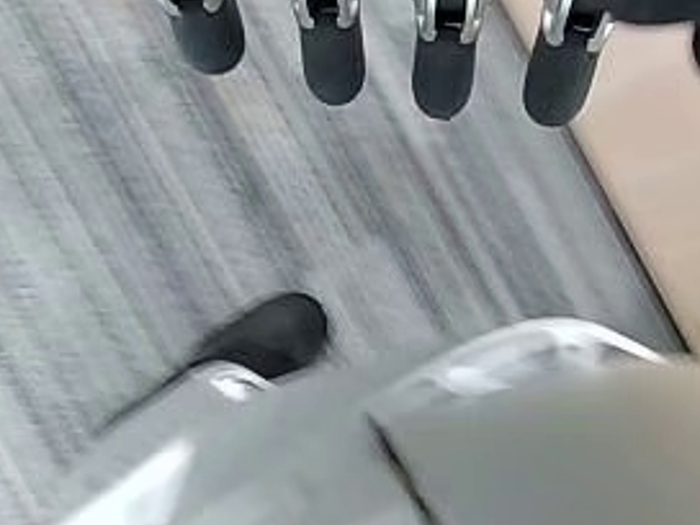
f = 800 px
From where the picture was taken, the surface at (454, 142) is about 69.5 cm away.
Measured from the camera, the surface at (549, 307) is 69.1 cm away.
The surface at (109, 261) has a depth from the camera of 62.8 cm.
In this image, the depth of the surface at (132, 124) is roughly 64.7 cm.
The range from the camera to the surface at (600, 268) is 70.4 cm.
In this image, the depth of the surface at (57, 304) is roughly 61.8 cm.
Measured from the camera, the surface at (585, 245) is 70.5 cm away.
